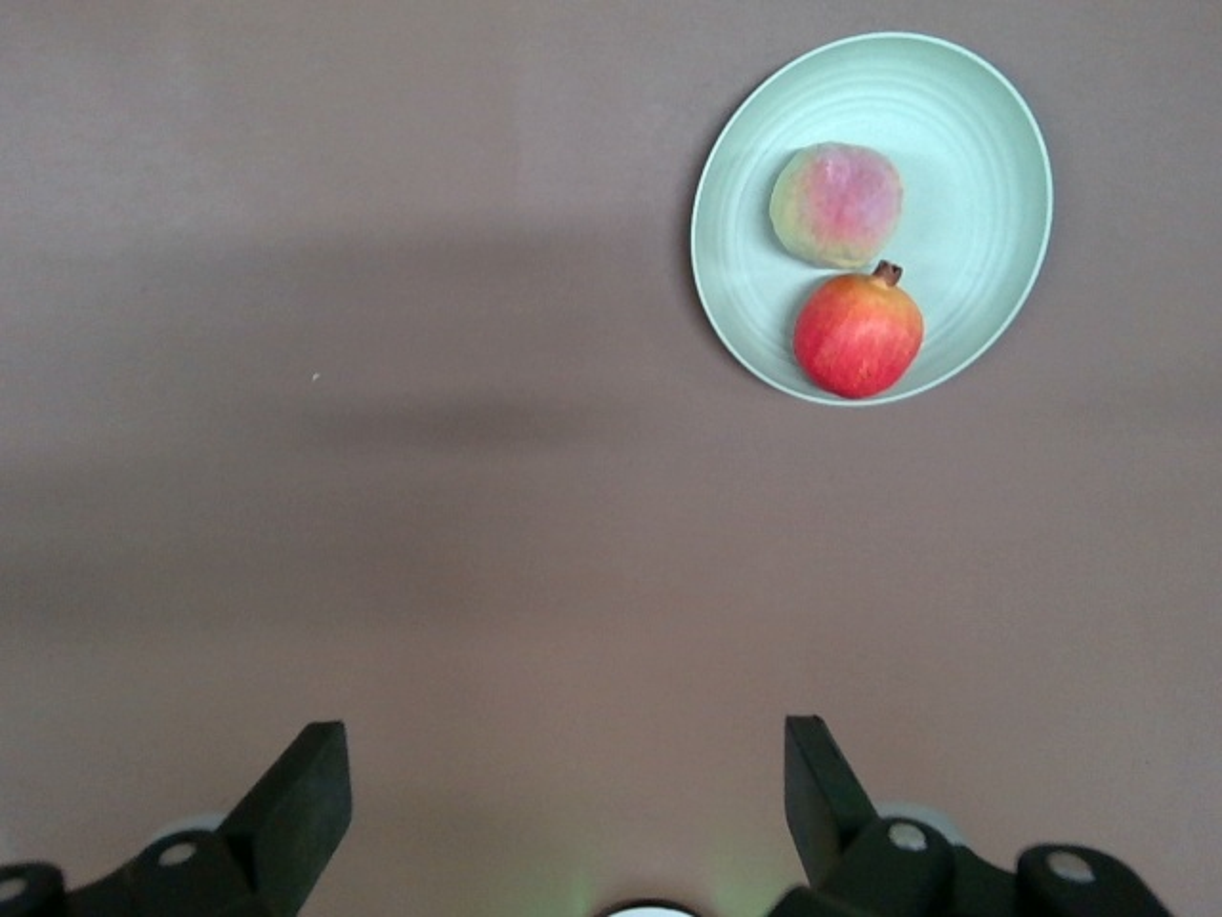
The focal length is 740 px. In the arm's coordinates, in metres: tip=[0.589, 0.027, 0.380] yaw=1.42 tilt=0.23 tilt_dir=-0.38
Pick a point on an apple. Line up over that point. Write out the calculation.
Apple: pixel (860, 331)
Spot straight below the gripper: (622, 366)
Offset right in the picture ≈ 0.146 m
Offset up in the picture ≈ 0.034 m
Picture right, in the arm's axes = (cos(yaw), sin(yaw)) = (cos(1.42), sin(1.42)) = (0.150, 0.989)
Picture up, in the arm's axes = (-sin(yaw), cos(yaw)) = (-0.989, 0.150)
Move = offset right · picture right + offset up · picture up = 0.146 · (0.150, 0.989) + 0.034 · (-0.989, 0.150) = (-0.012, 0.149) m
Target = tip + move = (0.589, 0.027) + (-0.012, 0.149) = (0.577, 0.176) m
Length of the move = √((-0.012)² + 0.149²) = 0.149 m
Lined up already (within 0.02 m)? 0.149 ≥ 0.02, so no
